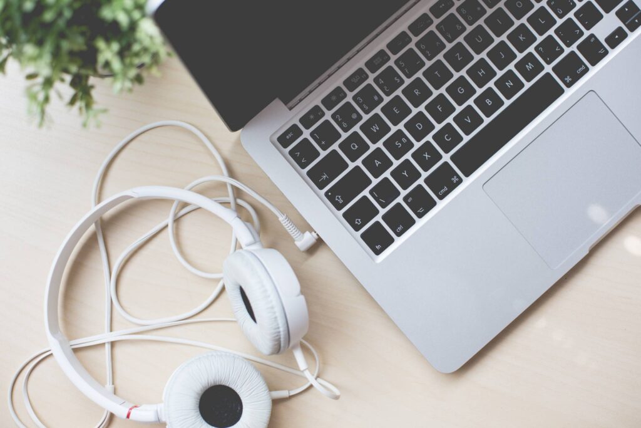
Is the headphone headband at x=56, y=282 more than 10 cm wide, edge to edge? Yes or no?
yes

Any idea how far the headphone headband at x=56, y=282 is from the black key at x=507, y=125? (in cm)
I get 33.3 cm.

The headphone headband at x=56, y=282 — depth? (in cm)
Estimated at 51.3 cm.

